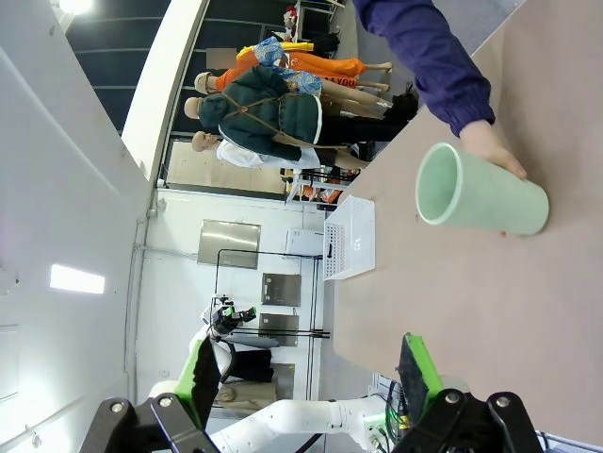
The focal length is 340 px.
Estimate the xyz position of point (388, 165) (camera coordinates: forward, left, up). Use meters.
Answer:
(0.869, -0.225, 0.195)

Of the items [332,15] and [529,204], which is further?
[332,15]

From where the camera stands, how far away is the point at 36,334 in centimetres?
156.8

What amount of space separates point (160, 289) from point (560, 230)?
413.3 cm

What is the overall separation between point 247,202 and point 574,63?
4.204 meters

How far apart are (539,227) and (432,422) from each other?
38.9cm

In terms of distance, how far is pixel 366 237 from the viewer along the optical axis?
0.940 metres

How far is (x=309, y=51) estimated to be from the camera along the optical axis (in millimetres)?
2689

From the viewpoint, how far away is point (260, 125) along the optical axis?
2.016 m

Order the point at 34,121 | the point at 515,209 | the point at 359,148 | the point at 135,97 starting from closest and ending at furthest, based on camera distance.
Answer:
the point at 515,209 < the point at 34,121 < the point at 359,148 < the point at 135,97

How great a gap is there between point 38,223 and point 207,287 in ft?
8.349

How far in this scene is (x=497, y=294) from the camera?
1.458ft

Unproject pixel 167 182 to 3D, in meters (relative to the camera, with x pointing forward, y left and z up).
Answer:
(4.140, 1.746, 0.735)

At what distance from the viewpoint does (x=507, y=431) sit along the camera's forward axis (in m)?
0.071

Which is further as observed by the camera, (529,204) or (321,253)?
(321,253)

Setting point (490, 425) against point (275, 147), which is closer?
point (490, 425)

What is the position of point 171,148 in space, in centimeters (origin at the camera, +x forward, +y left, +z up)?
(433.9, 180.1, 124.4)

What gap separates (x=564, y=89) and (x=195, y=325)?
13.538ft

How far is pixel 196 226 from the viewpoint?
13.591 feet

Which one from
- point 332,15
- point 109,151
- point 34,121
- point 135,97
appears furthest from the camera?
point 332,15

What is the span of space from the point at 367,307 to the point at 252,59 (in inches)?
75.04

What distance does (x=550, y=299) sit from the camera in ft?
1.120

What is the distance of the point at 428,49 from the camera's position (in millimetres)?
399
